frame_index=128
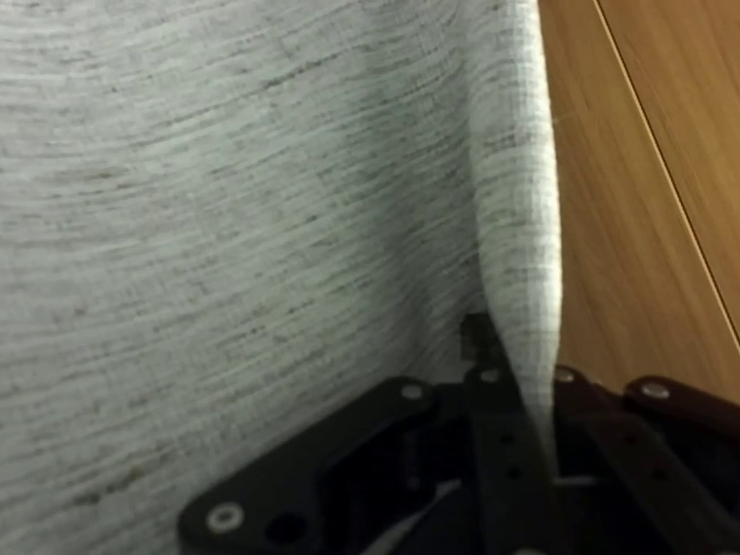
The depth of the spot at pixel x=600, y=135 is 0.935m.
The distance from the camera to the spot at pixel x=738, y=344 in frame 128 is 0.864m.
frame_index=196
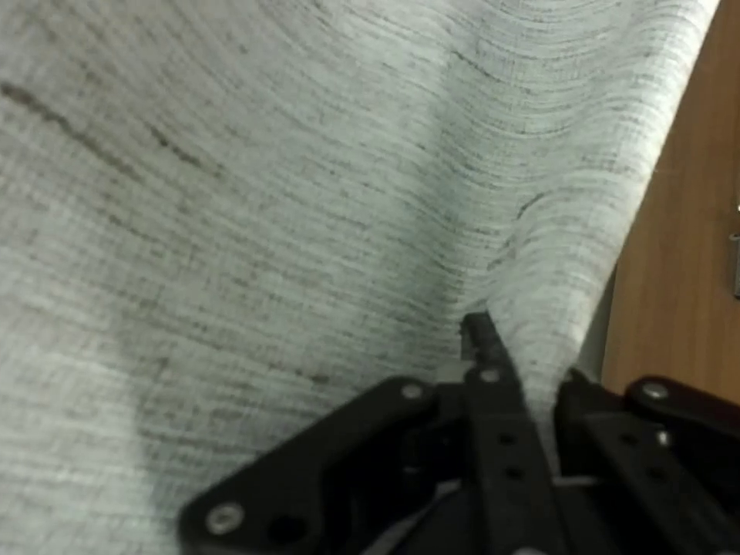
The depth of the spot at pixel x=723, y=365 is 1.032m.
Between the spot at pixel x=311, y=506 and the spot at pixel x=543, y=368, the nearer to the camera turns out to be the spot at pixel x=311, y=506.
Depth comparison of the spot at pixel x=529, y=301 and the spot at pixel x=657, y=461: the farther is the spot at pixel x=529, y=301.
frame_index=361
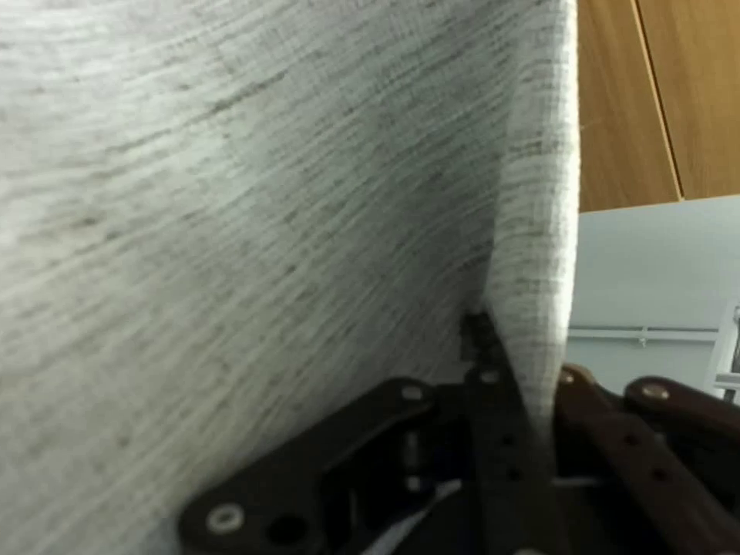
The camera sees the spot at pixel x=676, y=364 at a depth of 1.676m.
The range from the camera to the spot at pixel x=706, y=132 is 0.712m.
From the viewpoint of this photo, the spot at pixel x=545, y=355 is 0.126m away.
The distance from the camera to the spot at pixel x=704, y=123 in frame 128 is 0.837m.
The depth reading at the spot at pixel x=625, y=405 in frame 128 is 0.120m.
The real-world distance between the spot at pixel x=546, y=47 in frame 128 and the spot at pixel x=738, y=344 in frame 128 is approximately 0.575m.
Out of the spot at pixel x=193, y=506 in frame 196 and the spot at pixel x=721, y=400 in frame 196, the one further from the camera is the spot at pixel x=721, y=400 in frame 196.
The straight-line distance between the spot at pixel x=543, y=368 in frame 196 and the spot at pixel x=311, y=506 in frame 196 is 0.067m.
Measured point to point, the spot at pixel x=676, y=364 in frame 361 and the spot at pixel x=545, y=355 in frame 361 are 1.800m apart.
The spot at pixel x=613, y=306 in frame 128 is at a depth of 0.982m.
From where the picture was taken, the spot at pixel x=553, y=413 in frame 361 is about 0.115m away.
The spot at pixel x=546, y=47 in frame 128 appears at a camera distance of 0.961m.
